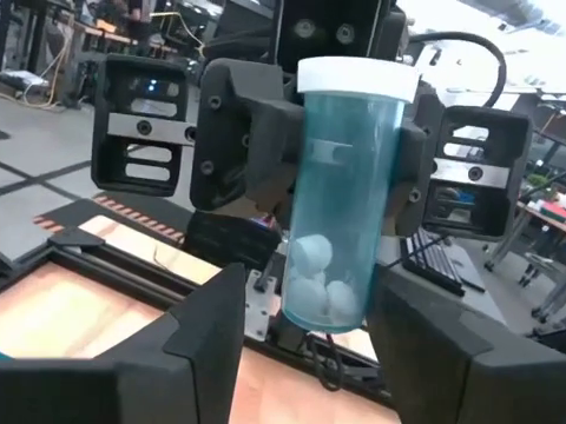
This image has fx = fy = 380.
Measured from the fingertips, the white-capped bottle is 3.4 cm away.
